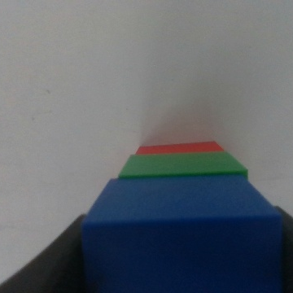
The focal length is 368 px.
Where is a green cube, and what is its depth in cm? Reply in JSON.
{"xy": [184, 166], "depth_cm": 17.2}
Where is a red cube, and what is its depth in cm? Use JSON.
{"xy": [180, 148], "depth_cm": 22.2}
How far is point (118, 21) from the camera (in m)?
0.229
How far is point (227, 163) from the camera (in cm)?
18.0
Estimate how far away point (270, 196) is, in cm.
24.5
